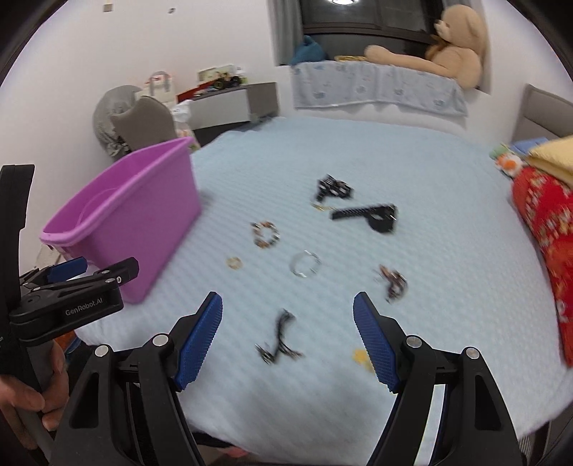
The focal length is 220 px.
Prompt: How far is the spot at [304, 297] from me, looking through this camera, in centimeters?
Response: 31.6 cm

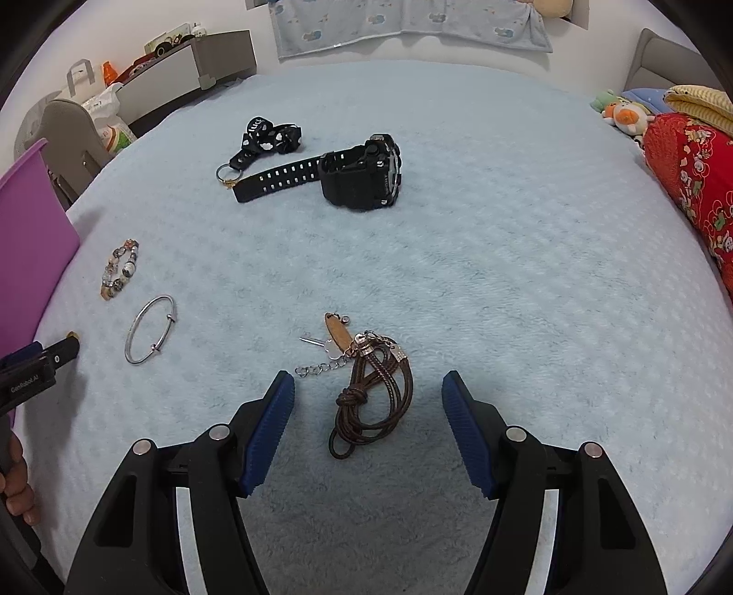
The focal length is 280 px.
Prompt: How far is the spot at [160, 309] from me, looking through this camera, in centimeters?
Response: 15.4 cm

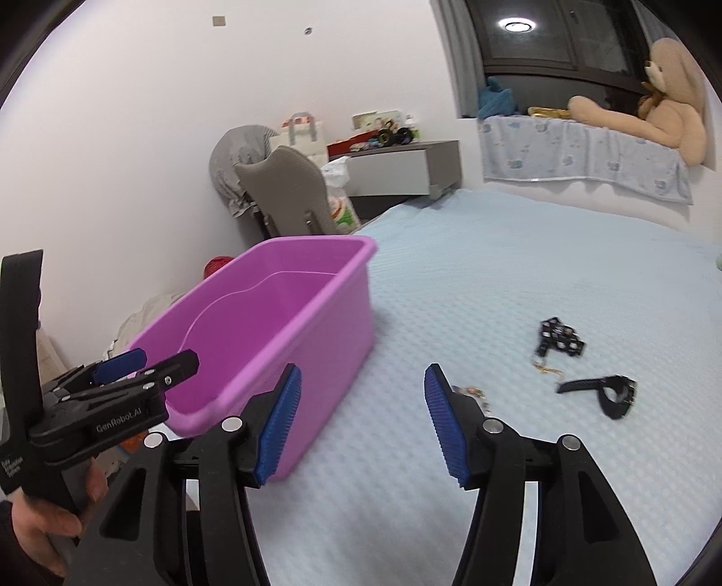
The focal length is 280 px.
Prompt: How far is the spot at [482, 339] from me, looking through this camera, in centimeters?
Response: 44.4 cm

